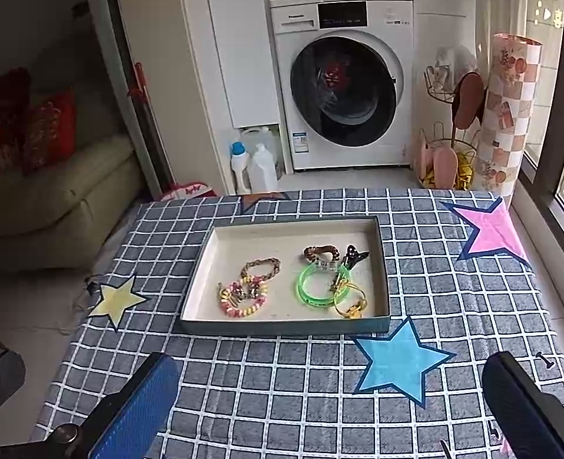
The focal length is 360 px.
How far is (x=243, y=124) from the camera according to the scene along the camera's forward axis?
170.8 cm

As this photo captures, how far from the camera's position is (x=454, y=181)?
4.704 feet

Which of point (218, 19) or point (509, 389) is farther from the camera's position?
point (218, 19)

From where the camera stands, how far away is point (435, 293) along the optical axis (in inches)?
19.04

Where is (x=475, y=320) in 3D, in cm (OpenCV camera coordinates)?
(26.2, 12.3, 43.3)

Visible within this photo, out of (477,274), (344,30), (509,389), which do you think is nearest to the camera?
(509,389)

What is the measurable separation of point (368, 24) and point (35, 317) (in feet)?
6.313

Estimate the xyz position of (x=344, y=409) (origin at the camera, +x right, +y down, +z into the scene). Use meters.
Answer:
(0.069, 0.209, 0.381)

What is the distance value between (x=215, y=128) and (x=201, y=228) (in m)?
0.883

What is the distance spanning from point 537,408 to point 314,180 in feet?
5.712

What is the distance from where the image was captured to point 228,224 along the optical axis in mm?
637

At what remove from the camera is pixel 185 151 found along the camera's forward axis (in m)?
1.430

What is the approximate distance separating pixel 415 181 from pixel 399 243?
1.181m

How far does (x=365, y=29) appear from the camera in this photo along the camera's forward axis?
1.303 meters

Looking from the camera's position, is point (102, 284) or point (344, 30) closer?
point (102, 284)

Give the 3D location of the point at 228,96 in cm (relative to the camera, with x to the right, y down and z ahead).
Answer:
(-26.1, -62.1, 161.8)

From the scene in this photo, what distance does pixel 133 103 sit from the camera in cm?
133.8

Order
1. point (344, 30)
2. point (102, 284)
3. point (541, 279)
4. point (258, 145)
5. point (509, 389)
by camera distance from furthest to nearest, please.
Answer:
point (258, 145)
point (344, 30)
point (541, 279)
point (102, 284)
point (509, 389)

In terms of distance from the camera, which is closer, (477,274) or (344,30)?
(477,274)

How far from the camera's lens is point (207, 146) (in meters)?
1.435

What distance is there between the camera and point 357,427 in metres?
0.360

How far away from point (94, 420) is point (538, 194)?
1.547 metres

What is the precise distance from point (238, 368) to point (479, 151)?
3.755ft
